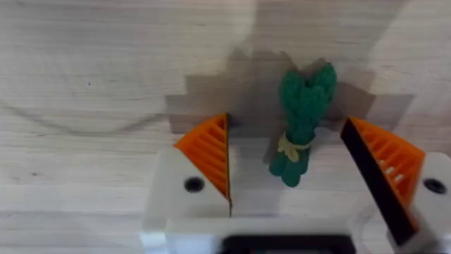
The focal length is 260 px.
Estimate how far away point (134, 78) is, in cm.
16.9
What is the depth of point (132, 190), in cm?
23.3
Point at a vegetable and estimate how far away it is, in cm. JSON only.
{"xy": [301, 123], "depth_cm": 17.0}
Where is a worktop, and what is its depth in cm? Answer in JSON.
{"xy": [106, 63], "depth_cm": 16.4}
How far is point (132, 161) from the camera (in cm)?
21.2
